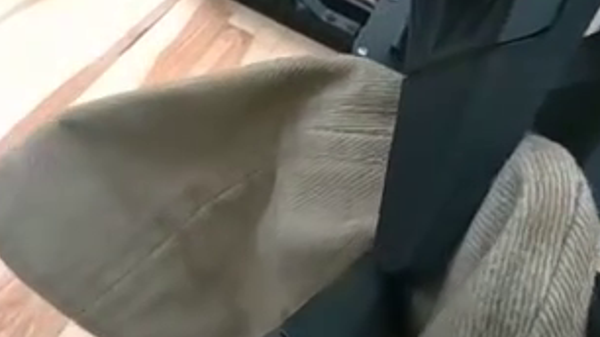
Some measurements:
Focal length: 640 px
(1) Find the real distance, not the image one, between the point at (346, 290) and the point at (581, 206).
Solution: Around 3.4 centimetres.
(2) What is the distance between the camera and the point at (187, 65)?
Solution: Maybe 53.4 centimetres.
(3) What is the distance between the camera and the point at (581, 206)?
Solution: Maybe 7.9 centimetres.
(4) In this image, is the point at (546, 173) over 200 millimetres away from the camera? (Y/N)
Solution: N.
